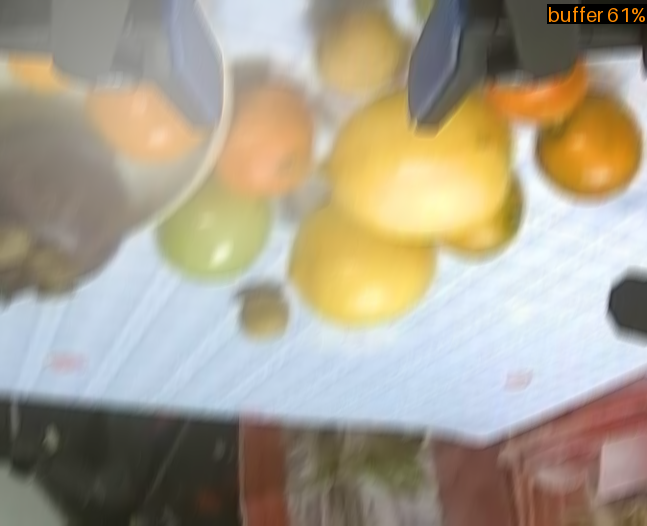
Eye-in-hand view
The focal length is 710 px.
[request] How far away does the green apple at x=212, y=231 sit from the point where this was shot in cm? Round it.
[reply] 26 cm
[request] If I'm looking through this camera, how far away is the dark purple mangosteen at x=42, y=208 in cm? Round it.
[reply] 21 cm
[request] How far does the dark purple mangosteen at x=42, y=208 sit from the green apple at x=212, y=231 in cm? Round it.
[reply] 7 cm
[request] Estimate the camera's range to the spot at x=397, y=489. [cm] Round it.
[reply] 113 cm
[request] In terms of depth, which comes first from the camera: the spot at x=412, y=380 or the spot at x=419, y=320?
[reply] the spot at x=419, y=320
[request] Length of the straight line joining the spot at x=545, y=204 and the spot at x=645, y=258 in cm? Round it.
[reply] 11 cm
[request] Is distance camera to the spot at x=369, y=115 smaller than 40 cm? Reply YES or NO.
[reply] YES
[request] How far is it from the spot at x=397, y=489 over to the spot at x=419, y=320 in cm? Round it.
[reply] 78 cm
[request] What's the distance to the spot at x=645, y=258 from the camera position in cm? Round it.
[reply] 39 cm
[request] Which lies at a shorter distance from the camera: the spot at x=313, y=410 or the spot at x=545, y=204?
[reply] the spot at x=545, y=204
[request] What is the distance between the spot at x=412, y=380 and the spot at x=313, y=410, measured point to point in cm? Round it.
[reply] 9 cm
